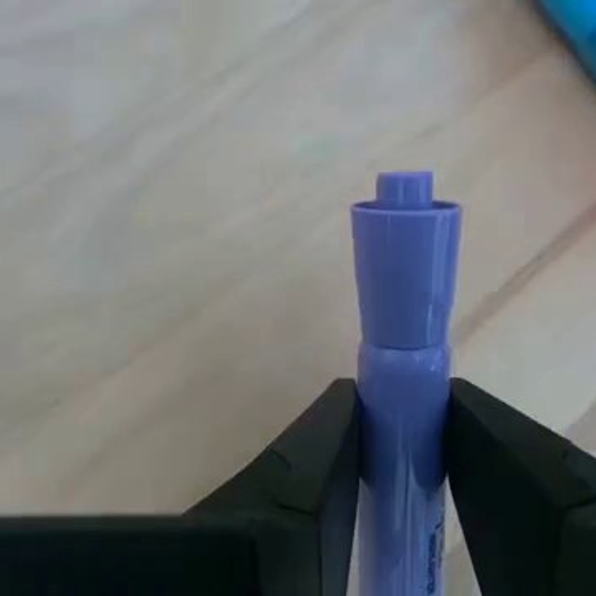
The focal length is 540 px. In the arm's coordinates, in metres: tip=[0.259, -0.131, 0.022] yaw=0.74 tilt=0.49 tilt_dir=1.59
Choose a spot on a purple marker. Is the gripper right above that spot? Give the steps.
Purple marker: pixel (401, 358)
Spot straight below the gripper: (393, 396)
Gap right in the picture ≈ -0.008 m
Gap up in the picture ≈ 0.010 m
Picture right, in the arm's axes = (cos(yaw), sin(yaw)) = (cos(0.74), sin(0.74)) = (0.738, 0.674)
Picture up, in the arm's axes = (-sin(yaw), cos(yaw)) = (-0.674, 0.738)
Move = gap right × picture right + gap up × picture up = -0.008 × (0.738, 0.674) + 0.010 × (-0.674, 0.738) = (-0.013, 0.002) m
New position = tip + move = (0.259, -0.131) + (-0.013, 0.002) = (0.246, -0.129) m
Length of the move = √((-0.013)² + 0.002²) = 0.013 m
Lined up (within 0.02 m)? 0.013 < 0.02, so yes
